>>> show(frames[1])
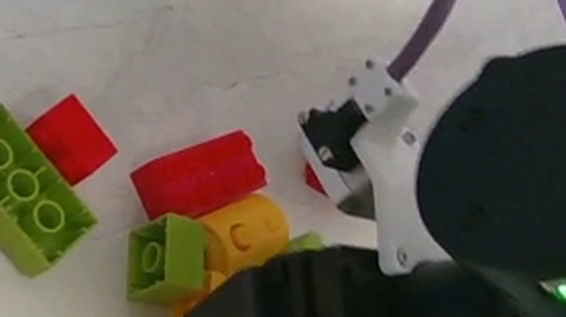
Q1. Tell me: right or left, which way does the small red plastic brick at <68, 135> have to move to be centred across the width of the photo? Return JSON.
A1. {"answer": "right"}

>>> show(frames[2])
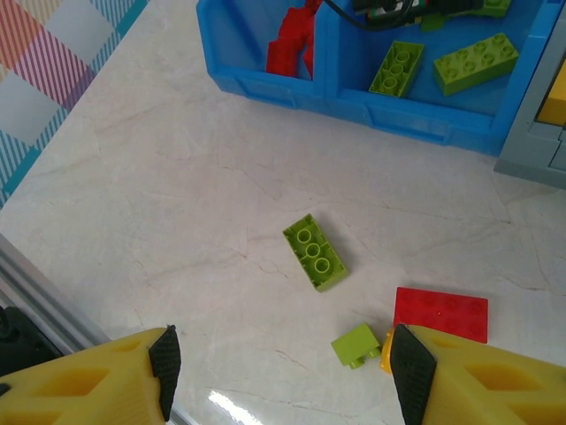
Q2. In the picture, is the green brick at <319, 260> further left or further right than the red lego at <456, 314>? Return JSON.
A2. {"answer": "left"}

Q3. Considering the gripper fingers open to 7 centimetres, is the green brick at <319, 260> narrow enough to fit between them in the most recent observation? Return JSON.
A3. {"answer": true}

